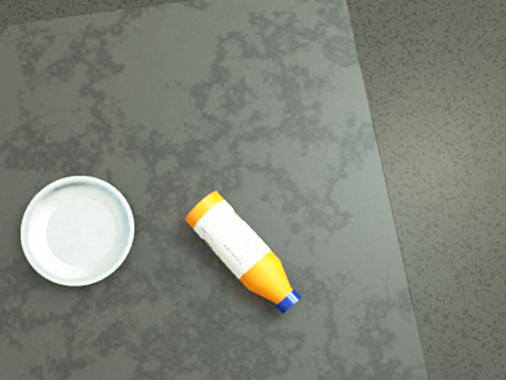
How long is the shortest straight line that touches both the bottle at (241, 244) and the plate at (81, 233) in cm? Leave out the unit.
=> 6.2
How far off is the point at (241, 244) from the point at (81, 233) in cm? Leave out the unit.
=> 20.0
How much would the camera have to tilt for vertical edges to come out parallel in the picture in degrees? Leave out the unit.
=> 78
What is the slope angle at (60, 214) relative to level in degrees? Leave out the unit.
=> 0
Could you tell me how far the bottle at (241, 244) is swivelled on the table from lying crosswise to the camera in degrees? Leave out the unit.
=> 48
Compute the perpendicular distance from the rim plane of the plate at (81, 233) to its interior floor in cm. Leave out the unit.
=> 1.5
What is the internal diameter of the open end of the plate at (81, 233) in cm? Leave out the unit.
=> 12.3
